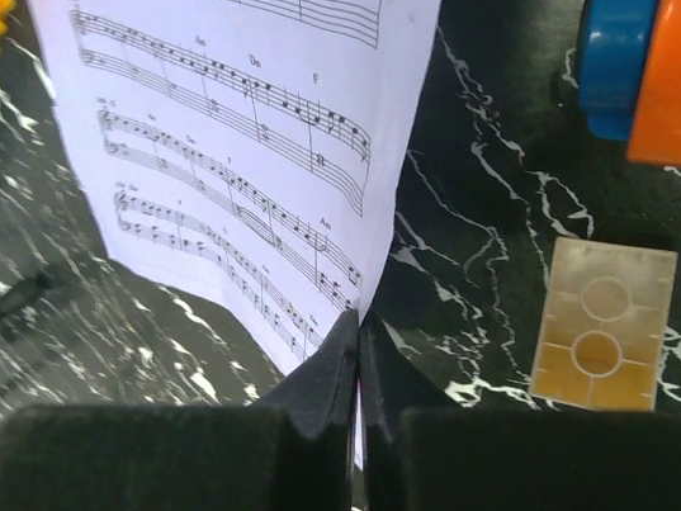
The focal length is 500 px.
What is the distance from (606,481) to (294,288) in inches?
7.47

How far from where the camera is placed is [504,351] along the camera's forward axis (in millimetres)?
187

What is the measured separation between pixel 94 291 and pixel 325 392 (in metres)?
0.279

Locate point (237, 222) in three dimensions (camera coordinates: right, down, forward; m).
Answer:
(-0.045, -0.014, 0.220)

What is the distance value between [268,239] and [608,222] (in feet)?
0.425

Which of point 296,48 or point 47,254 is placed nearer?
point 296,48

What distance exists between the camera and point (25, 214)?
0.315 meters

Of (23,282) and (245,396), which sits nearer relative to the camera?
(245,396)

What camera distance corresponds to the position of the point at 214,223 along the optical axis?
0.753 ft

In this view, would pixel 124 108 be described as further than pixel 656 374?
Yes

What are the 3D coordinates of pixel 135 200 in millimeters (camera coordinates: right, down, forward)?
(-103, -27, 253)

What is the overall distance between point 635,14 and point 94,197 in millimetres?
258

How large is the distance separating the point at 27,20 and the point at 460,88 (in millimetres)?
195

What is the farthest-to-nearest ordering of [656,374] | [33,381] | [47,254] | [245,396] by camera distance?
[33,381] > [47,254] > [656,374] > [245,396]

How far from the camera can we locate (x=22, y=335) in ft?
1.406

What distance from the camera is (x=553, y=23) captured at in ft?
0.410

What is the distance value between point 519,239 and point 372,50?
0.075 meters

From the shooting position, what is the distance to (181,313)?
28.7cm

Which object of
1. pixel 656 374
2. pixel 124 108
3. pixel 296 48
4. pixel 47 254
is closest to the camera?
pixel 656 374

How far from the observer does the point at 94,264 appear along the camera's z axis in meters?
0.306

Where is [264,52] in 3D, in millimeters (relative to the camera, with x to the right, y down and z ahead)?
(-25, -68, 167)

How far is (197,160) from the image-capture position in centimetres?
21.4

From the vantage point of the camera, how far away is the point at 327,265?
195 mm
